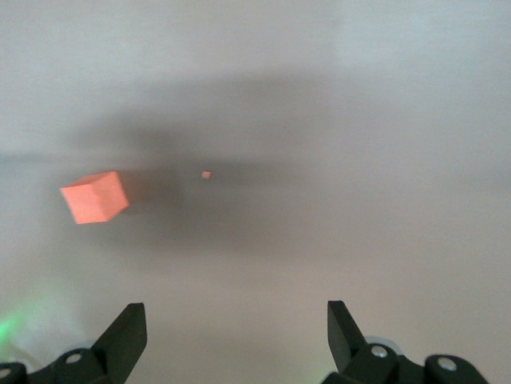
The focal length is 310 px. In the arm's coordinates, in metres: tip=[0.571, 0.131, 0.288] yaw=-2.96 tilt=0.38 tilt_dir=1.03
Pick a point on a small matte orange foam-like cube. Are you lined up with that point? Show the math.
Small matte orange foam-like cube: pixel (94, 198)
Spot straight below the gripper: (301, 156)
Offset right in the image ≈ -0.291 m
Offset up in the image ≈ -0.060 m
Image right, in the arm's axes = (cos(yaw), sin(yaw)) = (cos(-2.96), sin(-2.96)) = (-0.984, -0.181)
Image up, in the arm's axes = (-sin(yaw), cos(yaw)) = (0.181, -0.984)
Move = offset right × image right + offset up × image up = -0.291 × (-0.984, -0.181) + (-0.060) × (0.181, -0.984) = (0.275, 0.112) m
New position = tip + move = (0.571, 0.131) + (0.275, 0.112) = (0.846, 0.243) m
Length of the move = √(0.275² + 0.112²) = 0.297 m
Lined up (within 0.02 m)? 0.297 ≥ 0.02, so no
